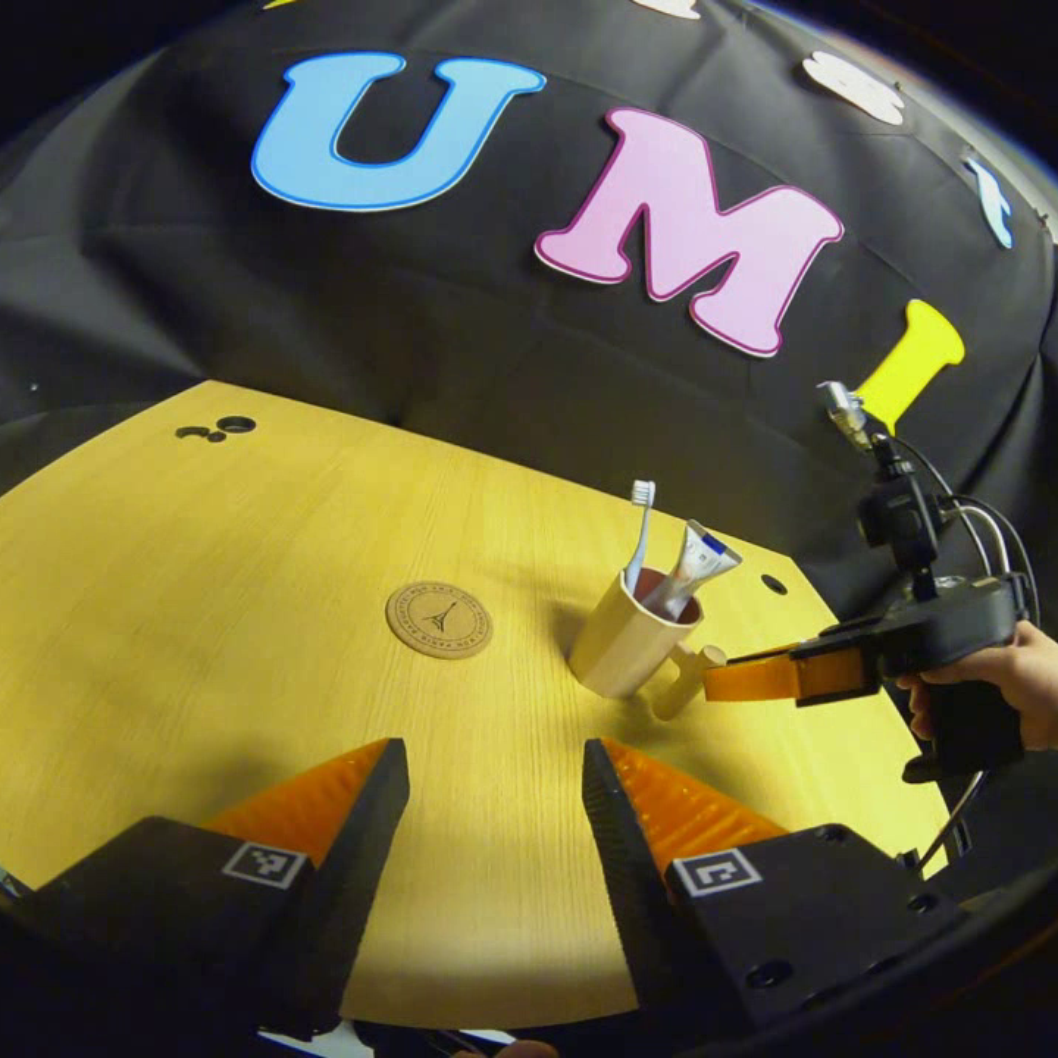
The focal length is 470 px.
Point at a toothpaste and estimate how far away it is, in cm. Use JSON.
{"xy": [706, 560], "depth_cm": 28.5}
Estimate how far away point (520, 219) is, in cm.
42.3
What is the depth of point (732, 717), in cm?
37.7
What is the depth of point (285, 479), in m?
0.466
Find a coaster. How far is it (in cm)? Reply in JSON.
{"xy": [438, 619], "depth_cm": 37.1}
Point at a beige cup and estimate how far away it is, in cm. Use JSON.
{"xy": [628, 641], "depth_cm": 33.0}
